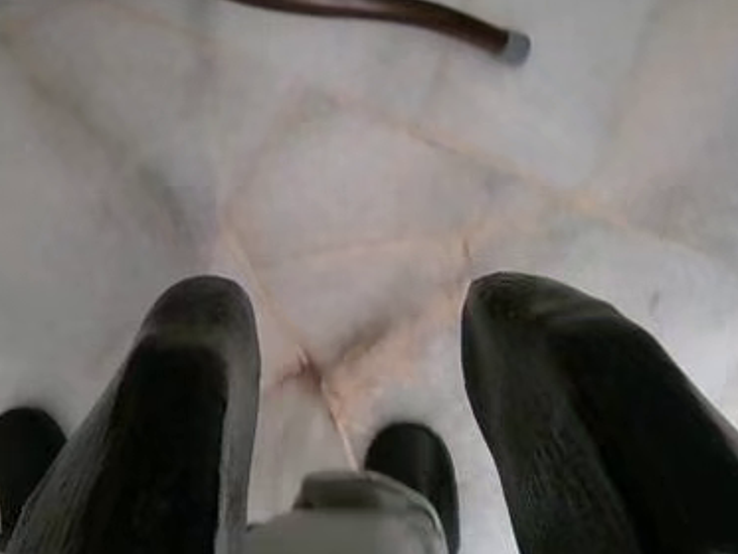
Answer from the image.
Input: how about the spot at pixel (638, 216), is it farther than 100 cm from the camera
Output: No.
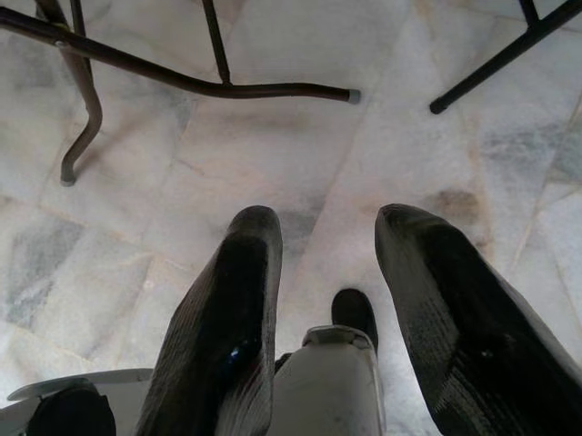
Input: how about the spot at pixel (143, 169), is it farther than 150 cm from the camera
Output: No.
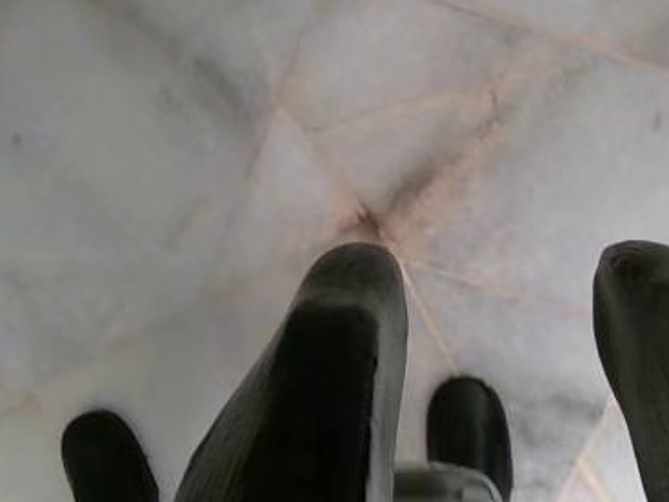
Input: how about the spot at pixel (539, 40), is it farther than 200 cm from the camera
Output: No.
